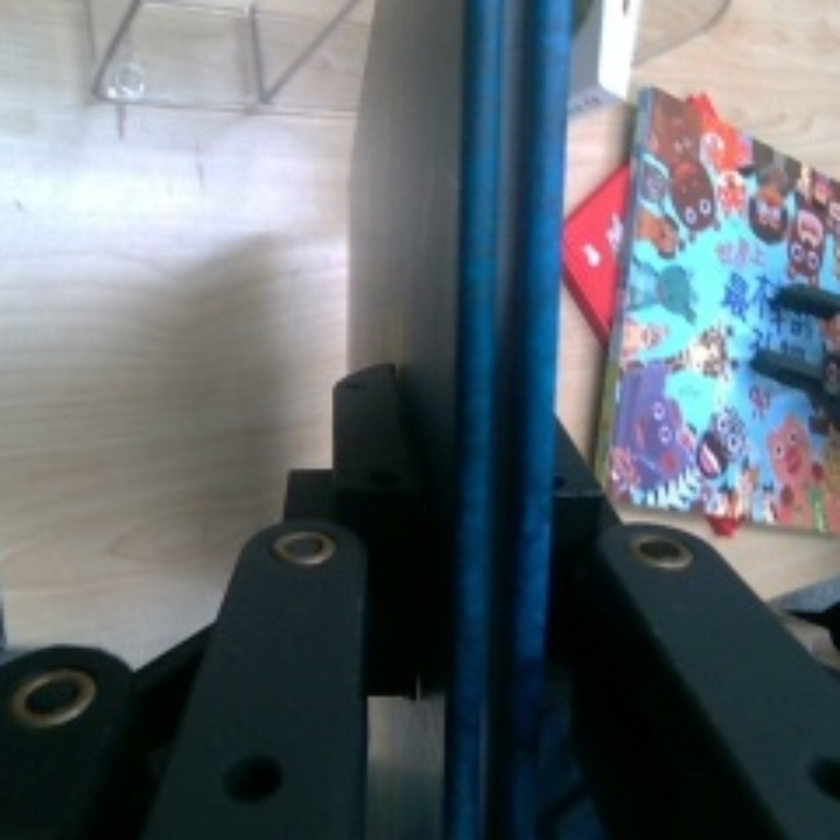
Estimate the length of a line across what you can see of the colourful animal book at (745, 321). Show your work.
True span ≈ 25.6 cm
Opposite edges: (722, 516), (767, 144)
Apparent span = √((767 − 722)² + (516 − 144)²) = 375 px
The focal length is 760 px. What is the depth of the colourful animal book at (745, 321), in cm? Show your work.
Distance = focal length × true span ÷ apparent span = 760 × 25.6 ÷ 375 = 51.9 cm
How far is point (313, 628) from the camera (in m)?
0.065
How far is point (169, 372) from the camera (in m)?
0.352
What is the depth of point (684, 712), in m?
0.056
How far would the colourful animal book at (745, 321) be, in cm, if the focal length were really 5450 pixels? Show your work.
Distance = focal length × true span ÷ apparent span = 5450 × 25.6 ÷ 375 = 372.1 cm
